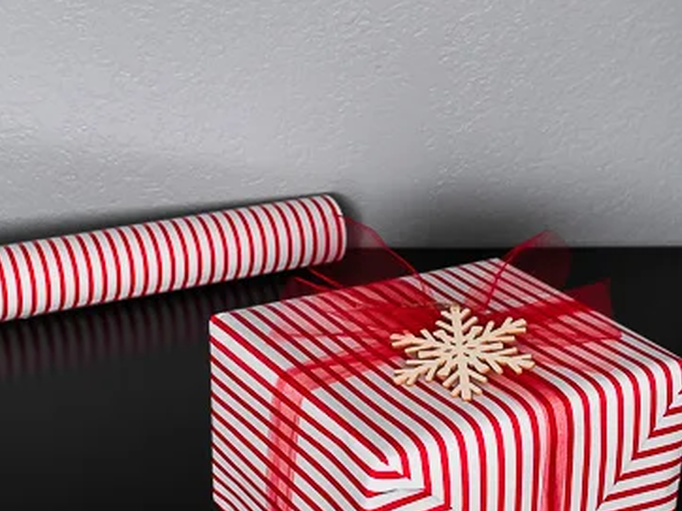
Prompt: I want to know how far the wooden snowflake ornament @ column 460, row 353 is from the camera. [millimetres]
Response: Roughly 1214 millimetres.

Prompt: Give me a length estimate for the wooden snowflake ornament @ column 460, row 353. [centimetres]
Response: Roughly 8.0 centimetres.

